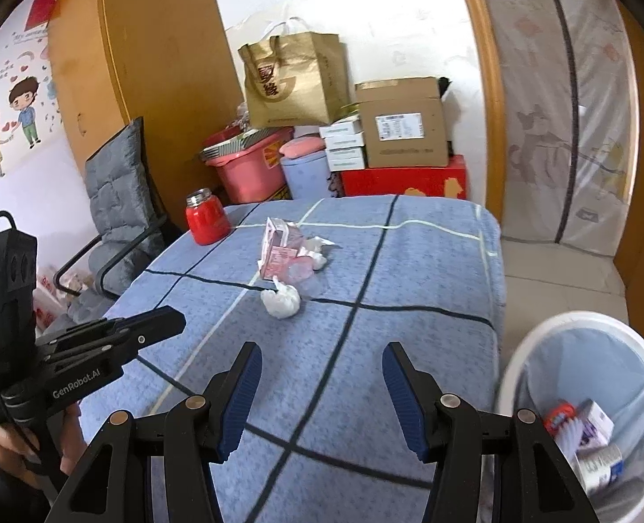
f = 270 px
Query: Give me the range from the camera to the spot at (276,72).
Result: about 25.5 in
Query: closer one? the white trash bin near (544,337) / the grey chair near (118,191)
Result: the white trash bin
Query: whether the spot at (378,91) is farther from the viewer than the carton near (280,253)
Result: yes
Query: What depth does the camera see the spot at (535,232) at?
Result: about 40.6 in
Query: Camera distance of the spot at (308,85)?
Result: about 26.4 in
Query: Depth estimate for the spot at (259,164), please.
Result: about 34.4 in
Query: how far apart the carton near (280,253) and the grey chair near (118,191)
Result: about 22.8 in
Query: In this picture, how far from the camera is the spot at (292,98)?
Result: about 27.7 in
